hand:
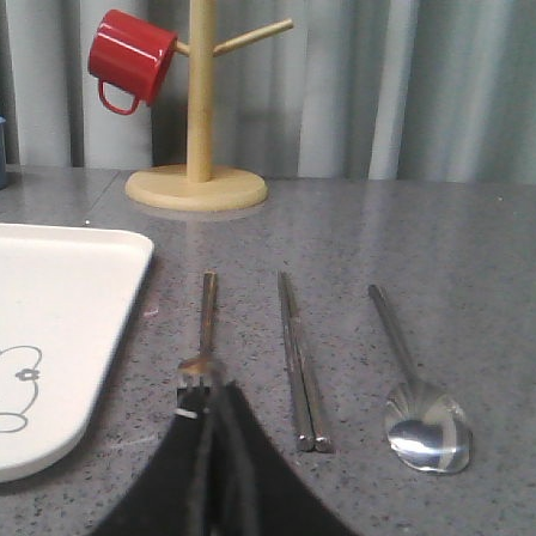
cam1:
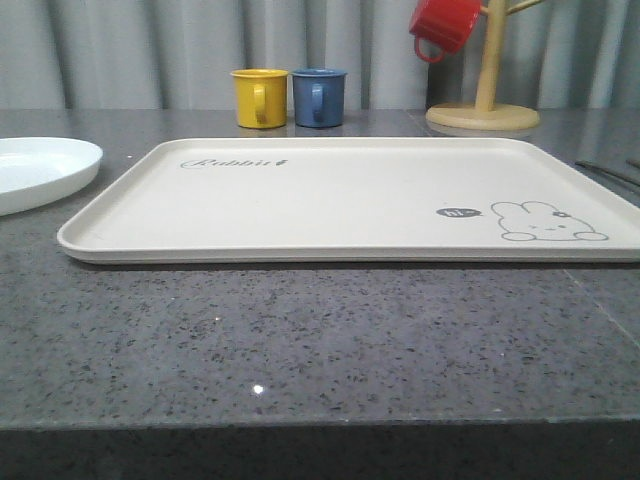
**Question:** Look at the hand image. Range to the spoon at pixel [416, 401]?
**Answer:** 28.2 centimetres

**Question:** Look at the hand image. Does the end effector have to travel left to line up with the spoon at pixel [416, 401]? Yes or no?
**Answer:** No

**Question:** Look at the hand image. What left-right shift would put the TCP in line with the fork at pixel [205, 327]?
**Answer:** Left: 0.3 centimetres

